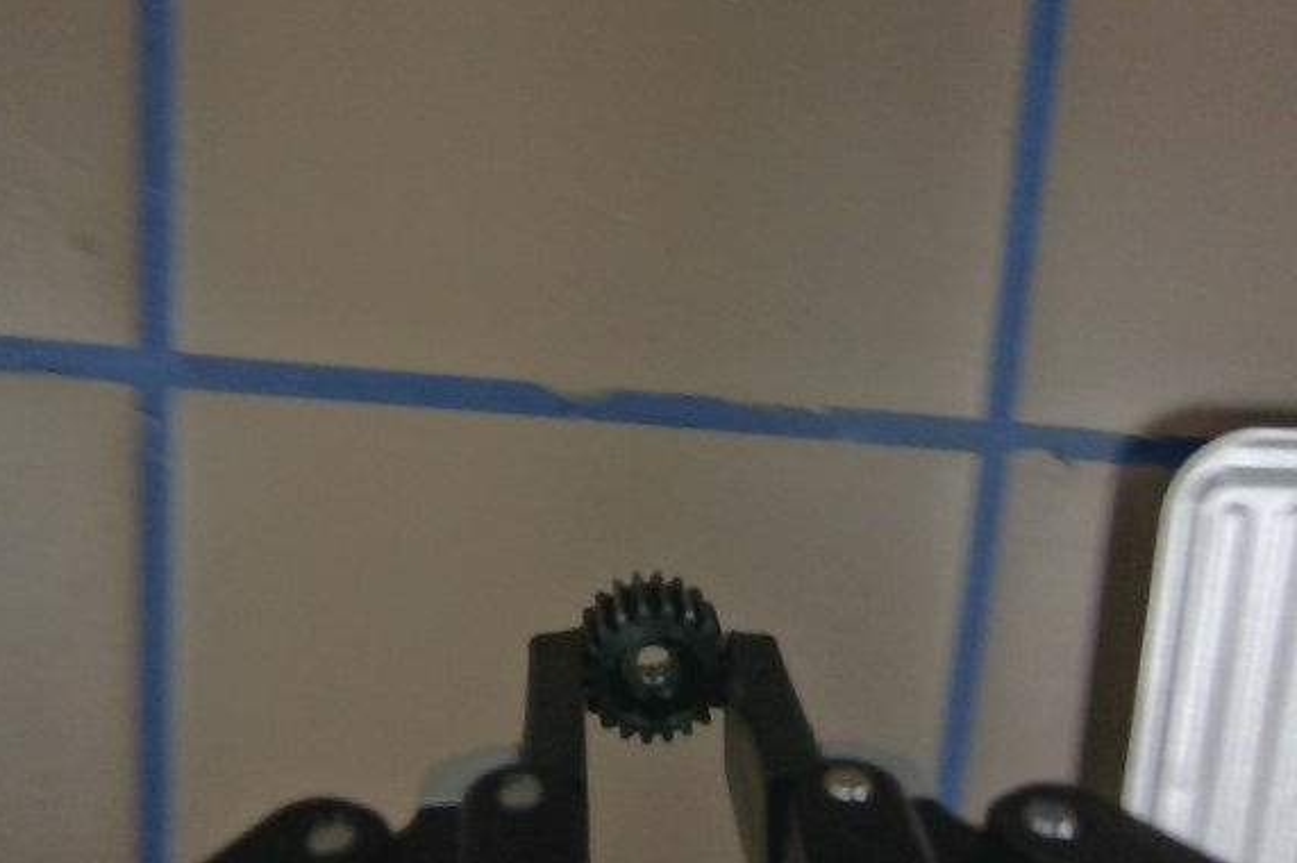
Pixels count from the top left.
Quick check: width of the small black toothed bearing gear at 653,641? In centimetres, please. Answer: It measures about 2.1 centimetres.
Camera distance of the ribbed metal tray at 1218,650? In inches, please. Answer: The depth is 13.1 inches.
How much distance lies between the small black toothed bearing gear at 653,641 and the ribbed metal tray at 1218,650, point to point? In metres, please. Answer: It comes to 0.268 metres.
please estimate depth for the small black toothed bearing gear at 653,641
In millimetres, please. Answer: The small black toothed bearing gear at 653,641 sits about 154 millimetres away.
